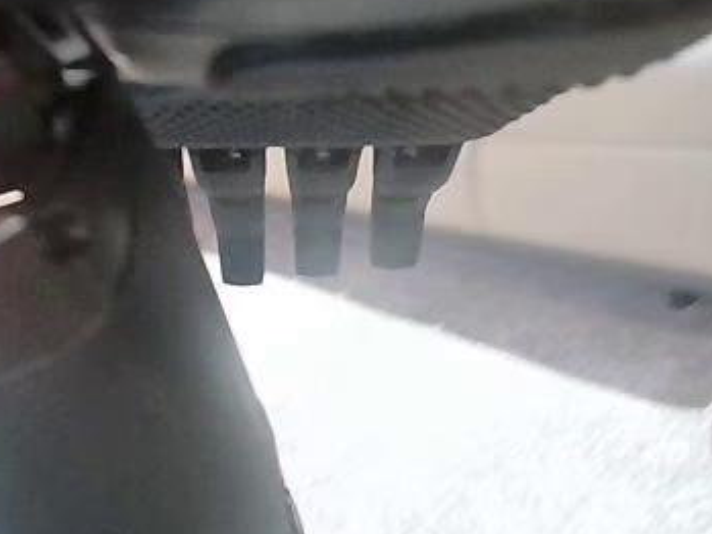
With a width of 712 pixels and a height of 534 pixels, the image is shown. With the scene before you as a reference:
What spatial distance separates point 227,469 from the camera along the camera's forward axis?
6.9cm

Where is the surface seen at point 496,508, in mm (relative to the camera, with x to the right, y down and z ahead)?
(132, 230, 593)

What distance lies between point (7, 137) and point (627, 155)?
64.0 cm

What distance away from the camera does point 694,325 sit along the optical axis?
2.348 ft

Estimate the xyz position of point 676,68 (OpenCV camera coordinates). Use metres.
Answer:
(0.253, -0.157, 0.553)

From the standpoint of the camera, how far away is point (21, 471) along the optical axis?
5.8 cm

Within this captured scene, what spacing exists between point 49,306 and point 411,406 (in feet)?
2.30

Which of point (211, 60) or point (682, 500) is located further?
point (682, 500)

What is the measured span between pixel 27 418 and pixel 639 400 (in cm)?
68.4

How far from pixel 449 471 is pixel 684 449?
208 mm

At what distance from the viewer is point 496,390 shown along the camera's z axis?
715 millimetres

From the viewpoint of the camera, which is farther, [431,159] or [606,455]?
[606,455]

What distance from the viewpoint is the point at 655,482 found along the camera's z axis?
578 millimetres

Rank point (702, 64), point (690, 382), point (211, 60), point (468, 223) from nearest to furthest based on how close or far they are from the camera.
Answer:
point (211, 60), point (702, 64), point (690, 382), point (468, 223)

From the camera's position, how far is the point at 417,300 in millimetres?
897

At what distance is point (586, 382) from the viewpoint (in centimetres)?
69.1

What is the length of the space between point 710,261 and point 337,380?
1.380 ft

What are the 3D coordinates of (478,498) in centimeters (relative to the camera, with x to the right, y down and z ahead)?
(11.8, 22.6, 60.8)

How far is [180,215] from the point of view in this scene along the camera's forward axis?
65 mm

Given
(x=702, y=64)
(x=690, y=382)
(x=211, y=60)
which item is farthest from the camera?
(x=690, y=382)

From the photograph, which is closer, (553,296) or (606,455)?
(606,455)

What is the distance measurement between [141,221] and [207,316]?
0.046ft

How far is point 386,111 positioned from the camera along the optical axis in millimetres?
74
